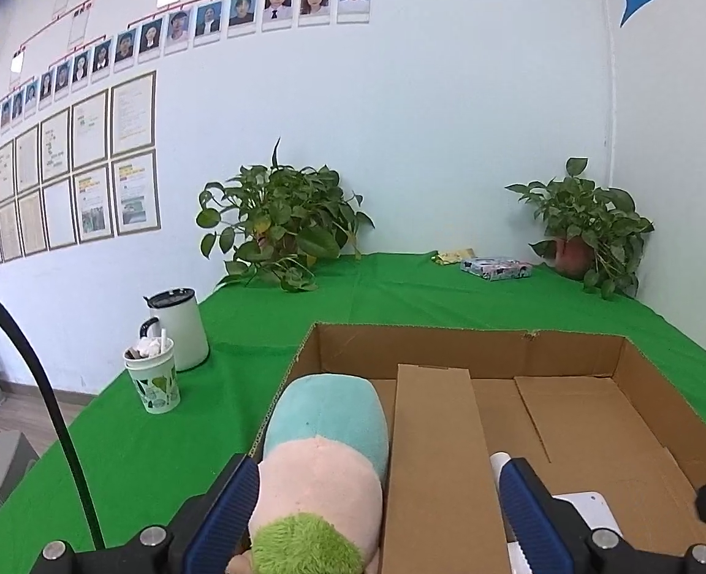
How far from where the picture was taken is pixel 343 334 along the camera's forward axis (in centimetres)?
50.2

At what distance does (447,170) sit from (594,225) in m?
0.537

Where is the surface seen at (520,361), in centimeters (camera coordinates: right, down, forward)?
(23.9, 10.0, 48.9)

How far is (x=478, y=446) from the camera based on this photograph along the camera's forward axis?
27.8 cm

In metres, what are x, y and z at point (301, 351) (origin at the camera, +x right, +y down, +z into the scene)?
(-0.060, 0.073, 0.424)

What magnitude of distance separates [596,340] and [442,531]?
418 millimetres

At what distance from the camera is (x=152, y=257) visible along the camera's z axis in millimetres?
1497

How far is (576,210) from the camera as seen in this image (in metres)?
1.011

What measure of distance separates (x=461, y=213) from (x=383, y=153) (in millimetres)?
352

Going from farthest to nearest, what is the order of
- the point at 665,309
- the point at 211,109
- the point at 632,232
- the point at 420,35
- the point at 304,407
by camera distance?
the point at 211,109 > the point at 420,35 > the point at 632,232 > the point at 665,309 > the point at 304,407

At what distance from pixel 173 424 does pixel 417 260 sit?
973 mm

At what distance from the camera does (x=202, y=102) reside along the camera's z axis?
129.4cm

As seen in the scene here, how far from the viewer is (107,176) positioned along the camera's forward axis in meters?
1.426

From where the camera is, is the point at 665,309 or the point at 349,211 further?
the point at 349,211

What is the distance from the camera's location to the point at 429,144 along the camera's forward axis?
1249mm

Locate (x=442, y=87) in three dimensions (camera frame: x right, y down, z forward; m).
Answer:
(0.297, -0.729, 1.186)

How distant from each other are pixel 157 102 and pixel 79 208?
0.661 meters

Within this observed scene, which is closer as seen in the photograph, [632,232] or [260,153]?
[632,232]

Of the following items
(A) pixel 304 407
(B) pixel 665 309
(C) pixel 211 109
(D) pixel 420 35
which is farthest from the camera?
(C) pixel 211 109

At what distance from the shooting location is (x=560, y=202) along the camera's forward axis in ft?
3.564

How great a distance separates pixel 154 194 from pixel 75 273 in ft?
2.250

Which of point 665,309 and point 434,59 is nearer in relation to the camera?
point 665,309

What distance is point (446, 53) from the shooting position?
1.145 m
